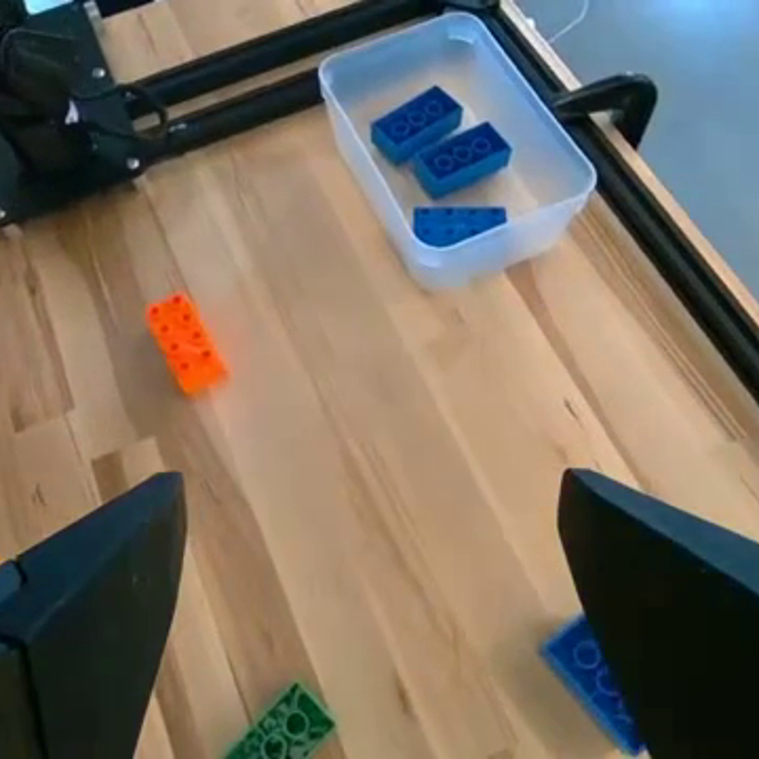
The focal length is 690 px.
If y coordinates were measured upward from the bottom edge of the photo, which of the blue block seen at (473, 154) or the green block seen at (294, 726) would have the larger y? the blue block
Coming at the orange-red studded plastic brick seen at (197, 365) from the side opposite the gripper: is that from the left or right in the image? left
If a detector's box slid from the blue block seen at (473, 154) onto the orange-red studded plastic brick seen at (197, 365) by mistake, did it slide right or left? left
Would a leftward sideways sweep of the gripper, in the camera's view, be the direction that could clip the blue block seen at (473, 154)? no
